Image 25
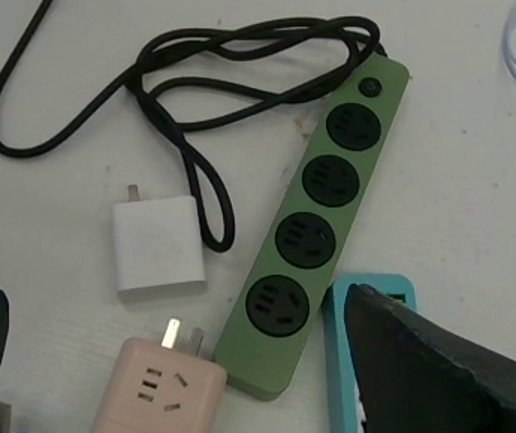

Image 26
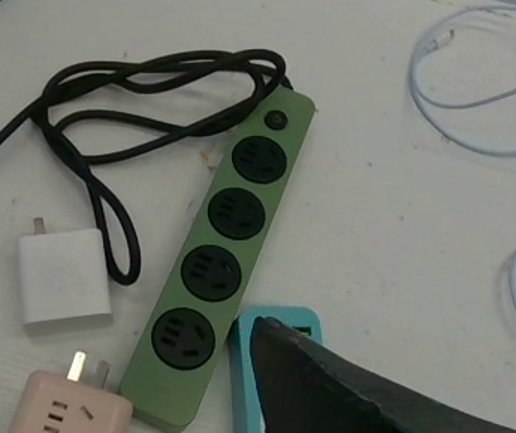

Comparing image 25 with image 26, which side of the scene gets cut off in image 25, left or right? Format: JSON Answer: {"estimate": "right"}
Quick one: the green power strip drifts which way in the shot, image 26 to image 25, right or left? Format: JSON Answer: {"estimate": "right"}
